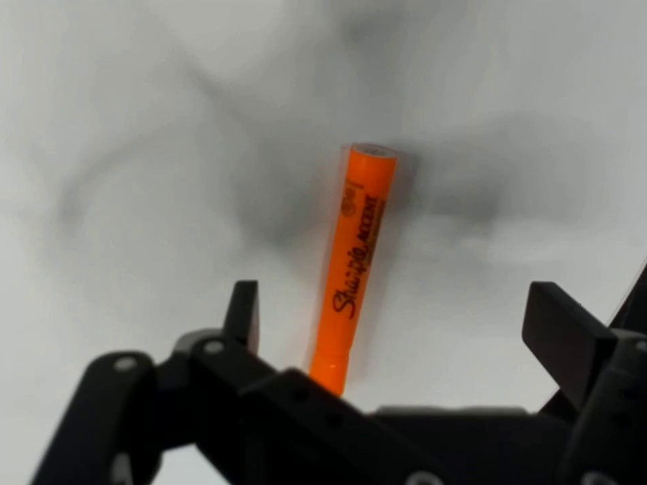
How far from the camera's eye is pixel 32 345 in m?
0.236

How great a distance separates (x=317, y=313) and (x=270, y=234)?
0.144 feet

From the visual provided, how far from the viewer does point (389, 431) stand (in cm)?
8.0

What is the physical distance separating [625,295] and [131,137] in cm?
22.1

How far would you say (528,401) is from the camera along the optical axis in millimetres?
248

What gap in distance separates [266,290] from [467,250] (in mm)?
89

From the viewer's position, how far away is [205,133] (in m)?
0.195

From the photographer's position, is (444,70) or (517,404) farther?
(517,404)

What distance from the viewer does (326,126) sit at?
19.4 centimetres

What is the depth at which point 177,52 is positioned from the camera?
0.183 metres

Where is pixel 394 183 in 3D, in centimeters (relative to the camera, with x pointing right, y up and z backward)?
(2.9, 2.4, -20.2)

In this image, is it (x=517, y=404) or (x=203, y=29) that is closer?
(x=203, y=29)

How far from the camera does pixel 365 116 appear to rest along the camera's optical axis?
192 mm

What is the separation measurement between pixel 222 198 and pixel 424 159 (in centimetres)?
8.4

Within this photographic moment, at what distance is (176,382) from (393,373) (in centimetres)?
15.1

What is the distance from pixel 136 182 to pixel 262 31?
0.262ft

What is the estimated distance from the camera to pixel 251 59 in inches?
7.26

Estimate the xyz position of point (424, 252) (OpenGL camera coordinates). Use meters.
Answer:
(0.043, -0.005, -0.215)

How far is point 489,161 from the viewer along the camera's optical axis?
0.199 metres

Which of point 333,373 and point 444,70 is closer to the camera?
point 444,70

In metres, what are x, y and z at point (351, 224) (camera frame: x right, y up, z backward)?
(0.011, 0.007, -0.191)

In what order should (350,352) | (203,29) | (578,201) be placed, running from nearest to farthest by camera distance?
(203,29)
(578,201)
(350,352)

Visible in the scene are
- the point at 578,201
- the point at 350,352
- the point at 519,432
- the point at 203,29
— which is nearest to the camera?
the point at 519,432
